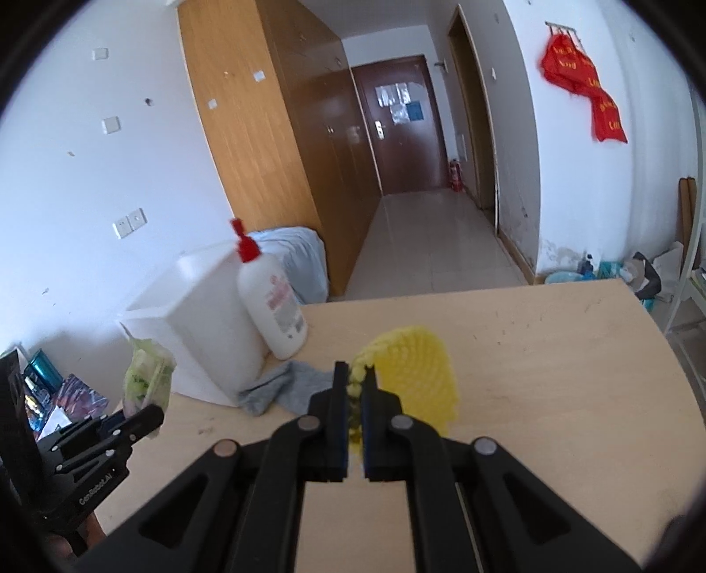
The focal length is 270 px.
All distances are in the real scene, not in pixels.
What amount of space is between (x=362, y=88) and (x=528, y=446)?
3.98 m

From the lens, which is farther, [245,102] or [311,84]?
[311,84]

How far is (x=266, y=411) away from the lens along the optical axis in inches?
11.42

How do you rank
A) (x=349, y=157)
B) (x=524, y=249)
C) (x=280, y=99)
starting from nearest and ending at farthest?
1. (x=280, y=99)
2. (x=524, y=249)
3. (x=349, y=157)

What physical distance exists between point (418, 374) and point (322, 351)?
0.770 ft

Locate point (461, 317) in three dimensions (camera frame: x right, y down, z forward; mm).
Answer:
(148, 41, 347)

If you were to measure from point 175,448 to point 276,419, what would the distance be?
0.16m

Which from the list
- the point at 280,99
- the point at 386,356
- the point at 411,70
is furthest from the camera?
the point at 411,70

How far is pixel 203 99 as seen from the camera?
1.19 m

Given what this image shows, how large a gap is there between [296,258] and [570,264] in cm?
161.0

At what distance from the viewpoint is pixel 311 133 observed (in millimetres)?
1515

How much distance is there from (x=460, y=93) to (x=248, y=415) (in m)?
3.08

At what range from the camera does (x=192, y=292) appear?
0.825ft

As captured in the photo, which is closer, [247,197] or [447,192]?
[247,197]

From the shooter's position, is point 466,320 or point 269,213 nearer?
point 466,320

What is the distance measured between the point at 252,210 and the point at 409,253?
1223mm

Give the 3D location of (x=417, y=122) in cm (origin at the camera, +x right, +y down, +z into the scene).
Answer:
(86.2, -222.4, 310.3)

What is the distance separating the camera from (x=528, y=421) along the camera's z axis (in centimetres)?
19.7

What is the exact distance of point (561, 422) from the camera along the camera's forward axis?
18.0 centimetres

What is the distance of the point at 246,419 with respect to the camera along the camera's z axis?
0.935 feet

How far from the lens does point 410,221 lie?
270.3 centimetres

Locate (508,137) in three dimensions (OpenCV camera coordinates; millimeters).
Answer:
(979, -962, 1324)

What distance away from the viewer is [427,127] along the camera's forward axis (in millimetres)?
3113
